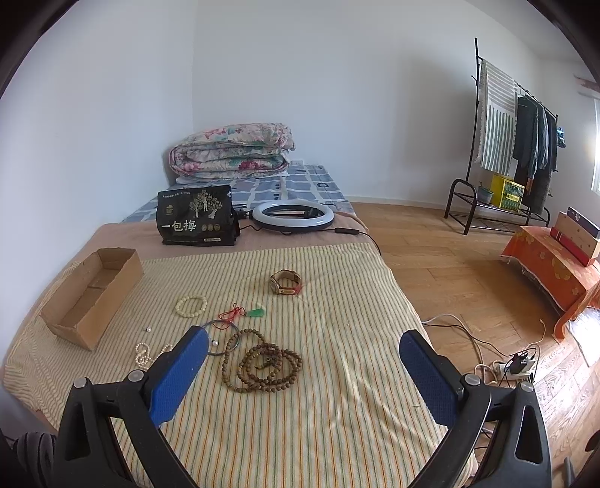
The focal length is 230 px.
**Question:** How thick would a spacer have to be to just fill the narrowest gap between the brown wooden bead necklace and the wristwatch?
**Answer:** 4.2 in

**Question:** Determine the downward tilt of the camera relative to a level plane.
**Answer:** 29 deg

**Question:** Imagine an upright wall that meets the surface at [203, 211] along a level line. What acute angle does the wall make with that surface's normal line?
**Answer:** 71 deg

